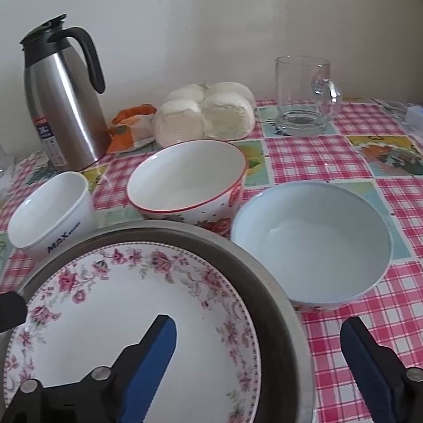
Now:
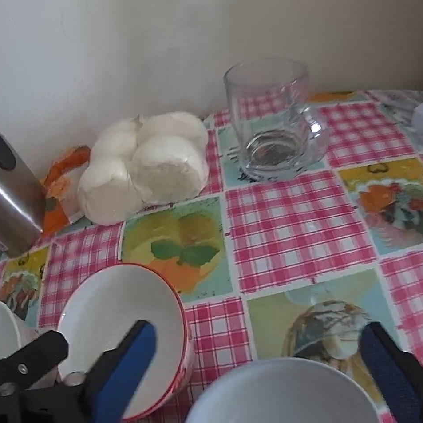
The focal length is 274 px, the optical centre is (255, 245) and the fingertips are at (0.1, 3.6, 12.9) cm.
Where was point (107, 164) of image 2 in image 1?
[183, 101]
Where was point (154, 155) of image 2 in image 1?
[221, 99]
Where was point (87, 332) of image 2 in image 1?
[153, 189]
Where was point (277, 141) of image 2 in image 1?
[304, 114]
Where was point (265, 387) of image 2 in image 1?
[300, 208]
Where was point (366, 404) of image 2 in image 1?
[380, 222]
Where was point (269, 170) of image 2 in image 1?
[298, 126]
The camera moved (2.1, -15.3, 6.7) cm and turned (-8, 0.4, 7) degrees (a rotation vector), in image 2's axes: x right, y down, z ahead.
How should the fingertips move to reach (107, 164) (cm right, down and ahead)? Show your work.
Match in image 1: (183, 101)
Lens distortion: too large to triangulate
Depth by eye ≈ 23.8 cm
Right of the camera ≈ -15.0 cm
Down from the camera ≈ -8.2 cm
From the fingertips = (right, down, depth) - fingertips = (-15.0, -8.2, 23.8) - (0.1, 3.6, 12.9) = (-15.1, -11.8, 10.9) cm
Between the fingers? no
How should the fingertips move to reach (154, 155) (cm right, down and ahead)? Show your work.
Match in image 1: (221, 99)
Lens distortion: too large to triangulate
Depth by eye ≈ 23.8 cm
Right of the camera ≈ -9.7 cm
Down from the camera ≈ -8.6 cm
From the fingertips = (right, down, depth) - fingertips = (-9.7, -8.6, 23.8) - (0.1, 3.6, 12.9) = (-9.8, -12.2, 10.9) cm
Between the fingers? no
